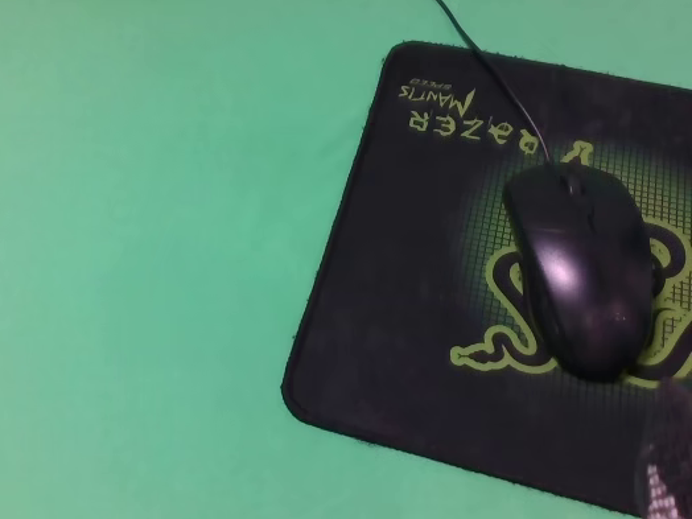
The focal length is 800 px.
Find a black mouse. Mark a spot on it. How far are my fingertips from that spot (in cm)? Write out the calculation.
Where the fingertips would meet: pixel (298, 449), depth: about 12.4 cm
Black mouse: pixel (576, 219), depth: about 37.4 cm
Ahead = object depth - fingertip depth = 37.4 - 12.4 = 25.0 cm
Right of the fingertips: about 13.6 cm
Down from the fingertips: about -4.6 cm
Distance = sqrt(ahead^2 + right^2 + down^2) = sqrt(25.0^2 + 13.6^2 + (-4.6)^2) = 28.8 cm
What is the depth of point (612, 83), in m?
0.464
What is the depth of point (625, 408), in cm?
36.0
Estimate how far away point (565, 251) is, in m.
0.365
